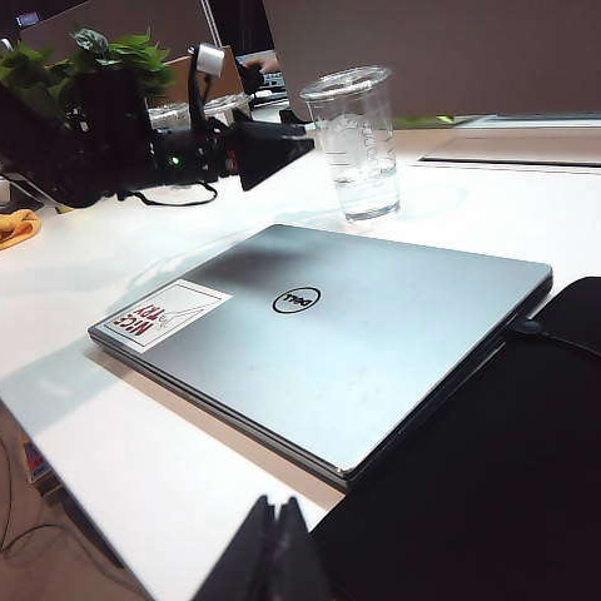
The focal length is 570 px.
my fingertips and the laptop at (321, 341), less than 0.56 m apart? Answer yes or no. Yes
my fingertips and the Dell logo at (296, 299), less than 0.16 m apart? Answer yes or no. No
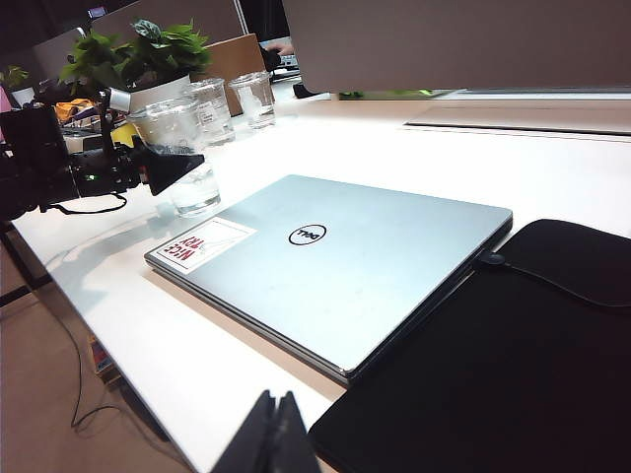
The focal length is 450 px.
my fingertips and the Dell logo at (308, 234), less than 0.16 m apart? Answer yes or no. No
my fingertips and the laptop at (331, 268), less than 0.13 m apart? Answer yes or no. No
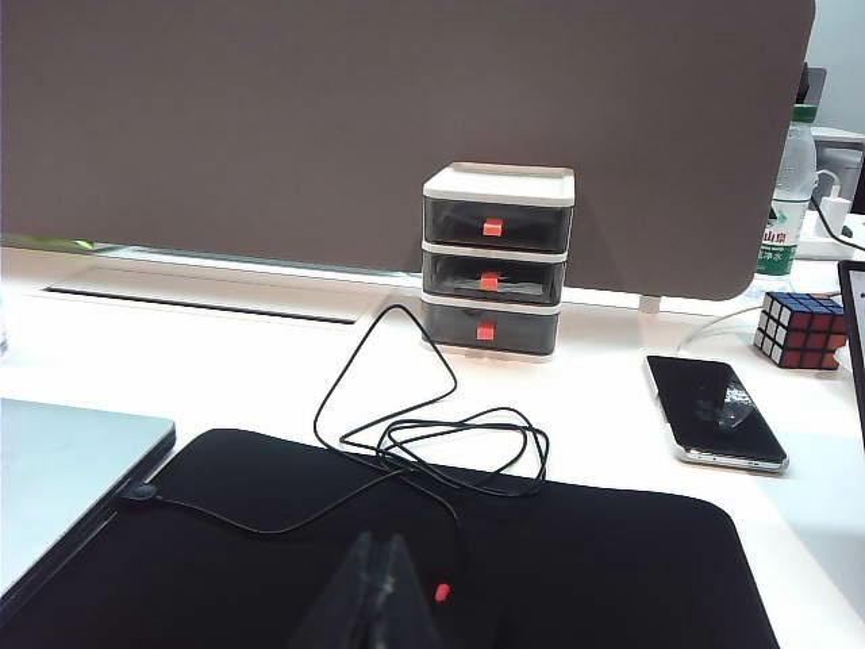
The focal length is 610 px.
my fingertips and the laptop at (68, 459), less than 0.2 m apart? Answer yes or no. No
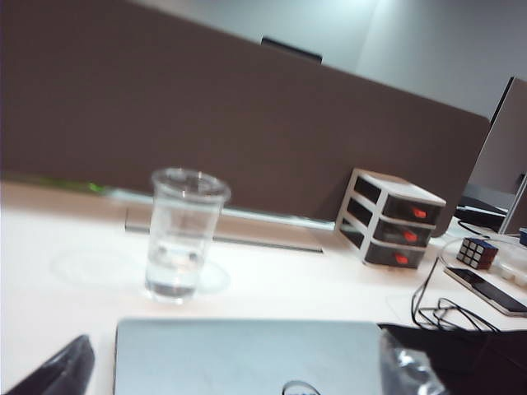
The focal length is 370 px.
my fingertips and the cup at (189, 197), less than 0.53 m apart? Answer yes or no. Yes
